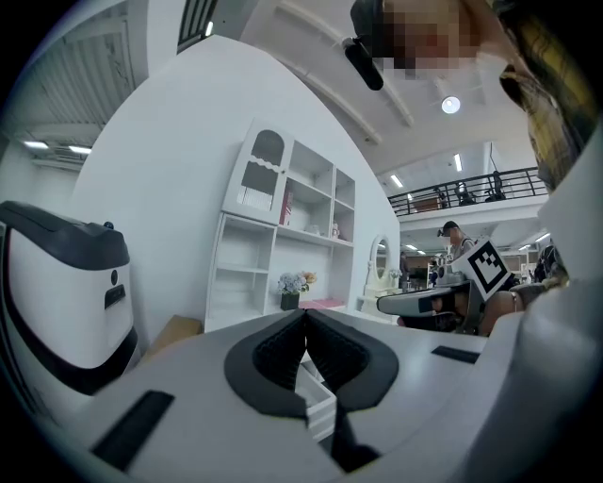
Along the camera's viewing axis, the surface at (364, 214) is 169.9 cm out.
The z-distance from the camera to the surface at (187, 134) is 66.3 cm.
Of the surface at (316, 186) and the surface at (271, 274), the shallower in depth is the surface at (271, 274).
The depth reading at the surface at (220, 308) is 67.1 cm.
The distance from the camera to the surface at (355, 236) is 114.4 cm.
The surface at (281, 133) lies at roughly 79.1 cm from the camera.
